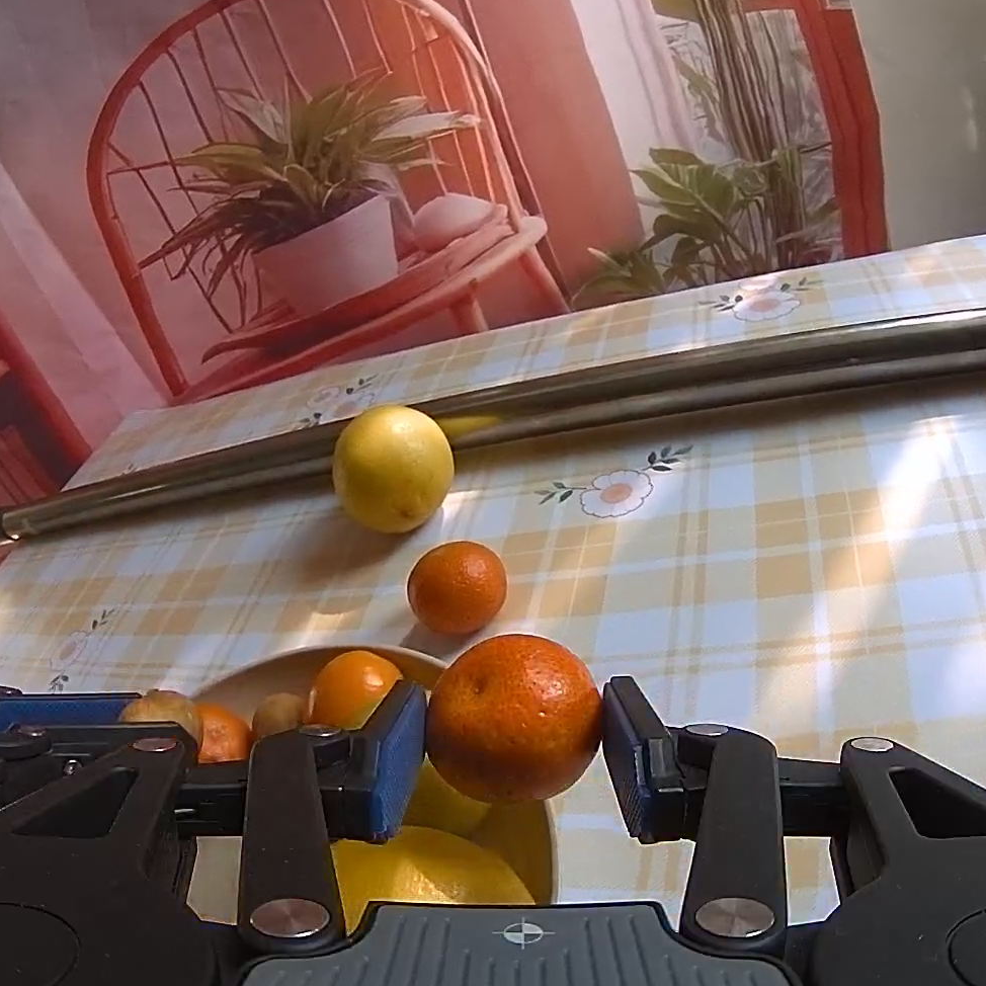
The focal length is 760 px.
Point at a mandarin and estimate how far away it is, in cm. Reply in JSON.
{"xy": [514, 729], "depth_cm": 12.3}
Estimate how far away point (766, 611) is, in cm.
24.4
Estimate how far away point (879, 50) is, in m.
0.993
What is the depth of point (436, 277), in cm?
74.4
